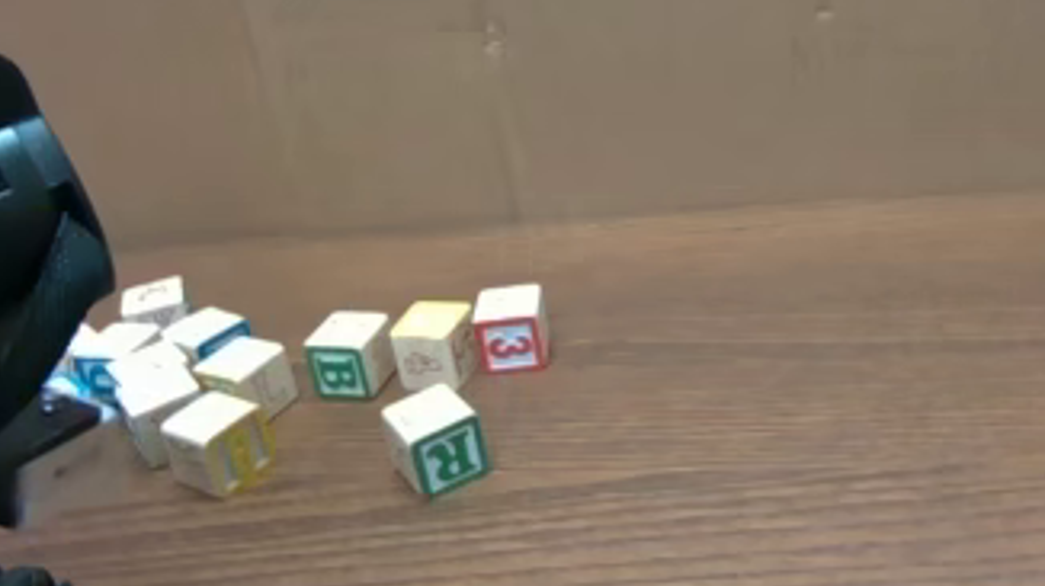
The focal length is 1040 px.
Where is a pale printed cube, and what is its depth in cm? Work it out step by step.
Pixel: (347, 344)
Endpoints: (306, 355), (392, 355)
Span in pixels = 392 - 306 = 86 px
Real span ≈ 4.0 cm
Distance = focal length × real span / span in pixels = 1040 × 4.0 / 86 = 48.4 cm
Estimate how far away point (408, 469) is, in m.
0.410
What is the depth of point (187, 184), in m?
0.674
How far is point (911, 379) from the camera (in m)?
0.444
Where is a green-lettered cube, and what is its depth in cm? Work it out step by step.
Pixel: (431, 421)
Endpoints: (418, 396), (455, 488)
Span in pixels = √((455 - 418)² + (488 - 396)²) = 99 px
Real span ≈ 3.9 cm
Distance = focal length × real span / span in pixels = 1040 × 3.9 / 99 = 41.0 cm
